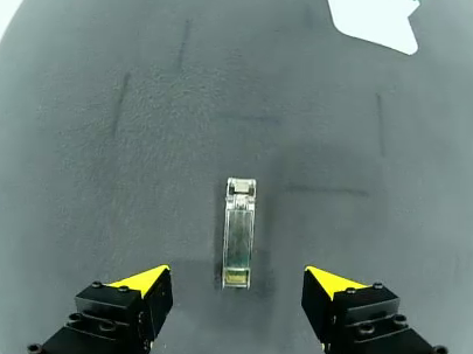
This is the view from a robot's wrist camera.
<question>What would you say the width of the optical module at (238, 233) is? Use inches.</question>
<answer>0.6 in</answer>
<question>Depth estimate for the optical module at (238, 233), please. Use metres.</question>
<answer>0.126 m</answer>
